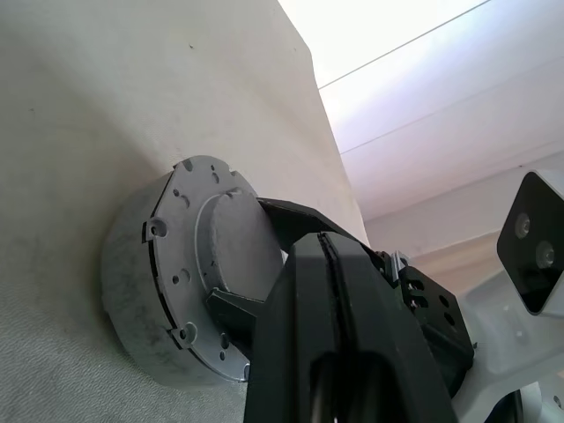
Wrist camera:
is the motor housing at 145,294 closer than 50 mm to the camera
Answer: no
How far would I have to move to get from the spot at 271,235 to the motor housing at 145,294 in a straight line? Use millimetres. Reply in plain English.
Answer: The 3D distance between the spot at 271,235 and the motor housing at 145,294 comes to 73 mm.
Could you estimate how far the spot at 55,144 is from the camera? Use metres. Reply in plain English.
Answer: The spot at 55,144 appears at a camera distance of 0.130 m.
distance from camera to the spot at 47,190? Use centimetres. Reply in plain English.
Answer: Along the camera's viewing axis, the spot at 47,190 is 12.1 cm out.
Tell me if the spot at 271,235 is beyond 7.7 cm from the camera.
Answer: yes
